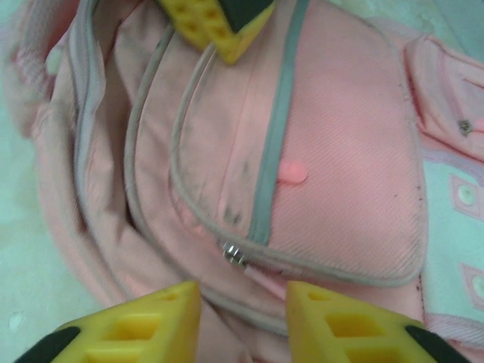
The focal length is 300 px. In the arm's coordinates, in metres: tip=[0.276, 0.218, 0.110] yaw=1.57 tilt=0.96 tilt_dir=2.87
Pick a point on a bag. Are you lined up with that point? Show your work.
Bag: pixel (318, 160)
Where the gripper would land, going straight down: (210, 306)
Error right in the image ≈ 0.056 m
Error up in the image ≈ 0.076 m
Image right, in the arm's axes = (cos(yaw), sin(yaw)) = (cos(1.57), sin(1.57)) = (0.001, 1.000)
Image up, in the arm's axes = (-sin(yaw), cos(yaw)) = (-1.000, 0.001)
Move = error right * image right + error up * image up = 0.056 * (0.001, 1.000) + 0.076 * (-1.000, 0.001) = (-0.076, 0.056) m
Target = tip + move = (0.276, 0.218) + (-0.076, 0.056) = (0.200, 0.274) m
Distance to move = sqrt((-0.076)^2 + 0.056^2) = 0.094 m
Lined up (within 0.02 m)? 0.094 >= 0.02, so no
